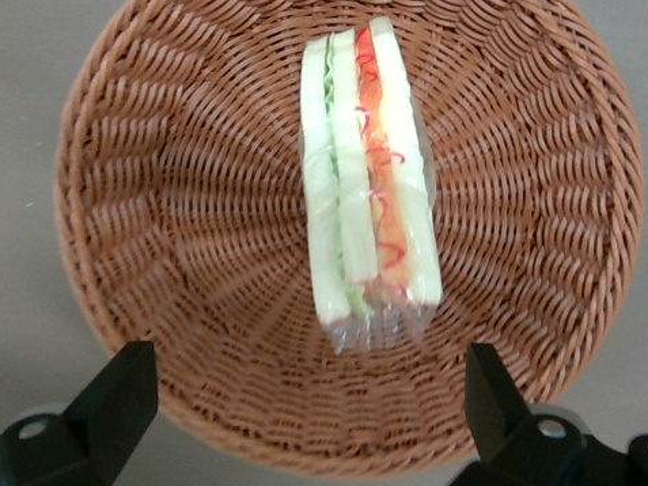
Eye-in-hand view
Looking down the gripper's axis, how far ahead of the tips is the basket at (174, 189)?

14.8 centimeters.

Check whether the sandwich at (368, 175) sits less than 20 centimeters away from the jaw tips.

Yes.

Which way in the onboard image, up or down, gets the tool pointing at the basket at (174, 189)?

Up.

